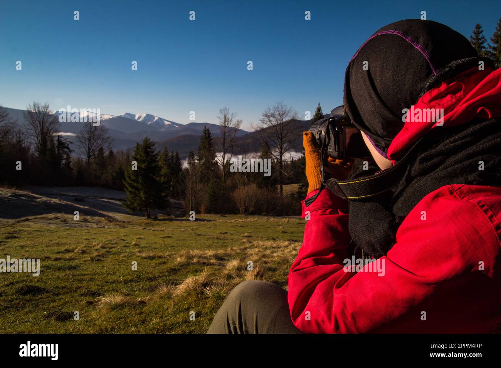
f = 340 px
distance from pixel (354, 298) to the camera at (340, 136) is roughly 30.7 cm
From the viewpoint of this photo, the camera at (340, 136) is 64.3 cm away.
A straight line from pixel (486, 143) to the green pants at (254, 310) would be 47.8 cm long.
